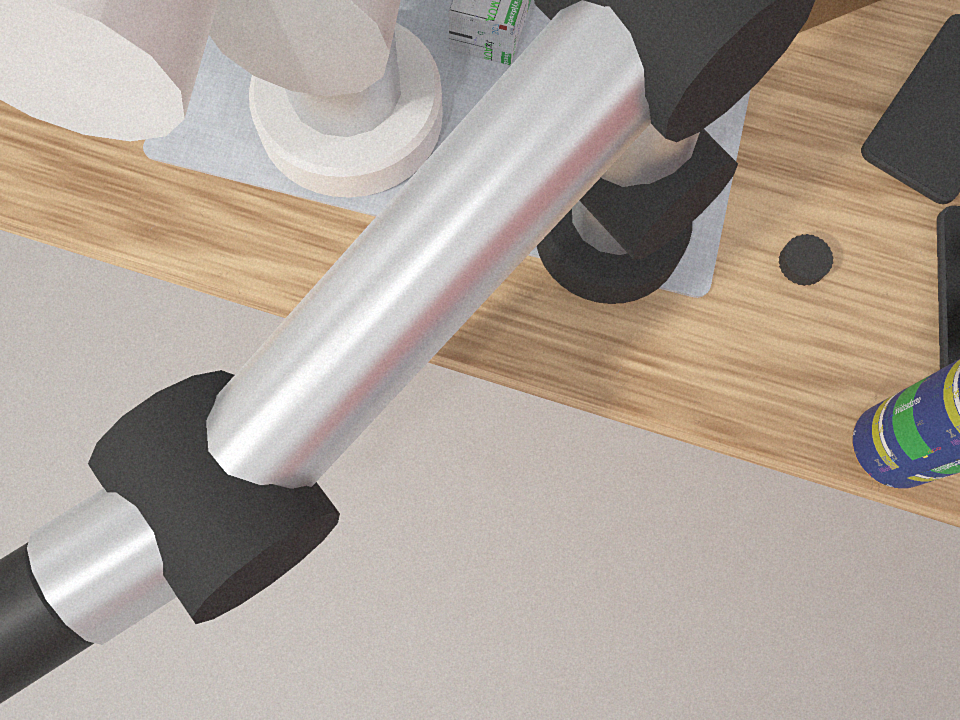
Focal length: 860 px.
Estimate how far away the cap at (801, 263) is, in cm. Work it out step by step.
Actual size ≈ 3.4 cm
Edges: (788, 277), (823, 242)
Size in the image = √((823 − 788)² + (277 − 242)²) = 49 px
Depth = focal length × actual size ÷ size in the image = 860 × 3.4 ÷ 49 = 59.7 cm
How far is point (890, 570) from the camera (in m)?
1.296
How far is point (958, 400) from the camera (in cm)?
41.3
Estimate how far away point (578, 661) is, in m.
1.249
